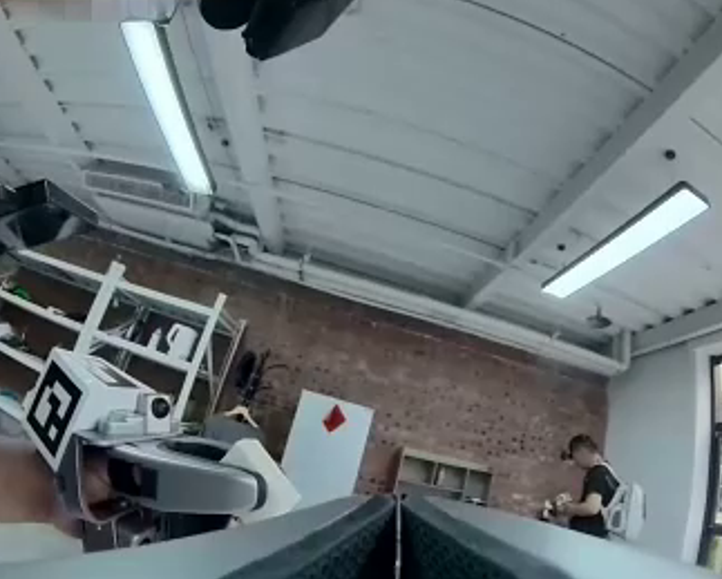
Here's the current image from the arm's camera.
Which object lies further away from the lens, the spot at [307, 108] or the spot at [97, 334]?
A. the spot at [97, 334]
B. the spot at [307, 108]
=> A
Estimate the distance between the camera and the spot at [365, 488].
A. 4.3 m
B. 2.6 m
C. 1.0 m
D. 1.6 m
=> B
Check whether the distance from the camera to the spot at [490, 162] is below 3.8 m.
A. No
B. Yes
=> B
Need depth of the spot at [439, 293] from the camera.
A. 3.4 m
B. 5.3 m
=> A
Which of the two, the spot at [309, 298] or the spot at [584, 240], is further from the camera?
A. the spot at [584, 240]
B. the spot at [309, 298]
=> B
